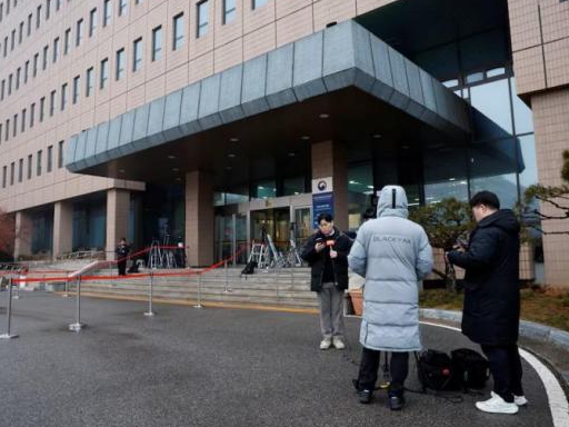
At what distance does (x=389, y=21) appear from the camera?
52.7ft

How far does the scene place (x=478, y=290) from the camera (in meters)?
3.88

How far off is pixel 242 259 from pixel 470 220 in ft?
42.9

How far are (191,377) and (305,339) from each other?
7.88 feet

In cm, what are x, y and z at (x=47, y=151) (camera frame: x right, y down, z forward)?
(-1727, -449, 3363)

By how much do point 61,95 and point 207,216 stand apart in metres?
18.5

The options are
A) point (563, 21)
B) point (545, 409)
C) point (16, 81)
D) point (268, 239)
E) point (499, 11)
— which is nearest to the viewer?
point (545, 409)

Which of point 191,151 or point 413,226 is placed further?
point 191,151

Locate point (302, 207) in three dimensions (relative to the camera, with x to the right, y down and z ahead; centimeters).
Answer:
(76, -25, 1901)

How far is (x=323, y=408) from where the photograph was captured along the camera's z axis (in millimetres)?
3846

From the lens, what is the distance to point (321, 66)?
12.0m

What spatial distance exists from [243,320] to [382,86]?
7.07 m

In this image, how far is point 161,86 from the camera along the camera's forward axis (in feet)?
77.9

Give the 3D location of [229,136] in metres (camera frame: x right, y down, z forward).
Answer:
(-1.93, -2.71, 16.14)

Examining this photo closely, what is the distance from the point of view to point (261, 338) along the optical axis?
7.08 m

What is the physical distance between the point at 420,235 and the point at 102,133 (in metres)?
17.9

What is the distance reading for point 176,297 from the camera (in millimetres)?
14713

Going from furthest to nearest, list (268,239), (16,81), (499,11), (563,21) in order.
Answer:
(16,81)
(268,239)
(499,11)
(563,21)

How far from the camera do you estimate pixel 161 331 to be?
805 centimetres

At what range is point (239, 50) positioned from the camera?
1977cm

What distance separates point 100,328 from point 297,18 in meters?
13.8

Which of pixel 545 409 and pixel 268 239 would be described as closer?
pixel 545 409

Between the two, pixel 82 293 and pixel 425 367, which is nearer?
pixel 425 367
